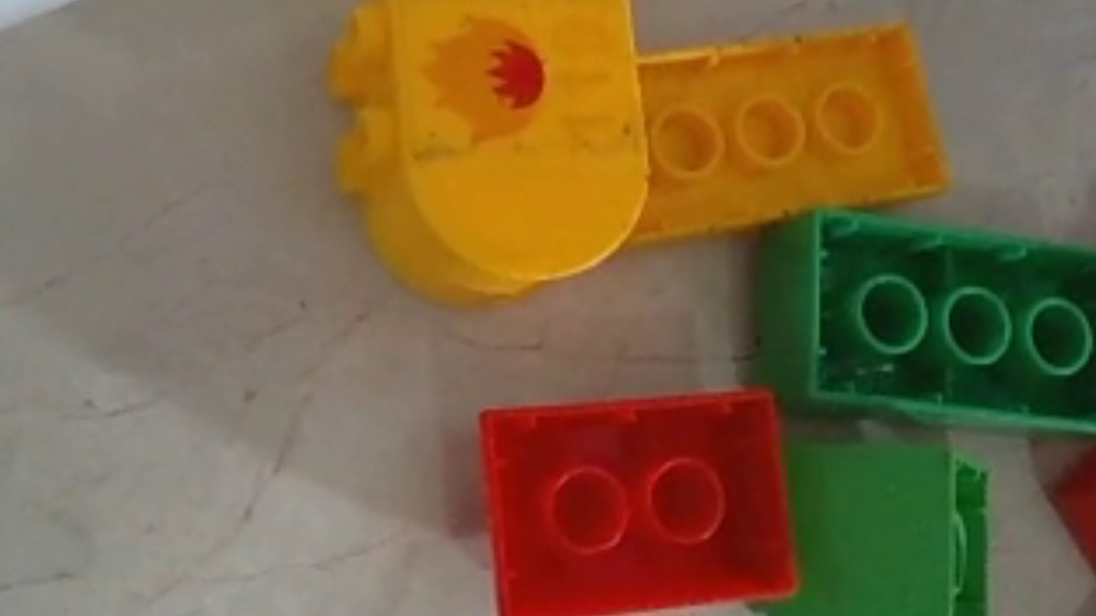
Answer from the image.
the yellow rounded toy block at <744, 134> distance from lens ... 23.9 cm
